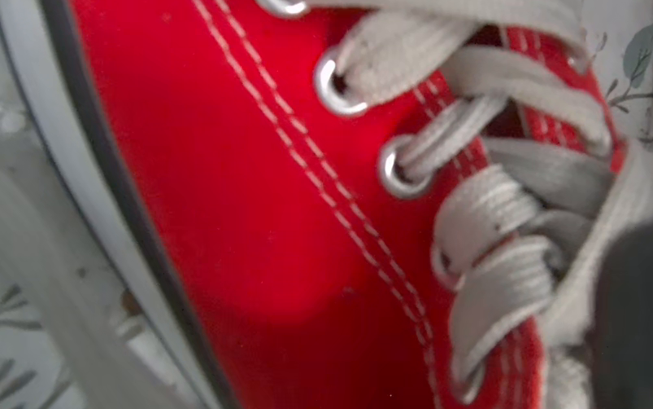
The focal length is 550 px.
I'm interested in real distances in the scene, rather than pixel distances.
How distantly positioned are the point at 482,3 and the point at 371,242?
3.8cm

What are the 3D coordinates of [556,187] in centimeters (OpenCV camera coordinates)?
(3.6, -0.2, 8.0)

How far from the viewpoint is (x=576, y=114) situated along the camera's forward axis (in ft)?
0.27

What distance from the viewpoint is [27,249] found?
0.10 meters

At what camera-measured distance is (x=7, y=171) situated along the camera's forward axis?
0.10 meters

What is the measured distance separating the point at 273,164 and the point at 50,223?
0.04 meters

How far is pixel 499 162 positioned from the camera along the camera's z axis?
83 mm

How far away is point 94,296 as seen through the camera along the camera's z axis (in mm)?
102

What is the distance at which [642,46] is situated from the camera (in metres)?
0.18

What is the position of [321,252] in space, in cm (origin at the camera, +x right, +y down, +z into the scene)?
(0.0, 0.7, 8.9)

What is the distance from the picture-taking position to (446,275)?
0.285ft

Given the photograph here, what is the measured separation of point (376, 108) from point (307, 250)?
2.4cm

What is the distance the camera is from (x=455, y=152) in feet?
0.28

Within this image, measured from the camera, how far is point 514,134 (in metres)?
0.09

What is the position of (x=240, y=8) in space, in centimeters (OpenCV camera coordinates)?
(-1.1, -2.6, 8.0)
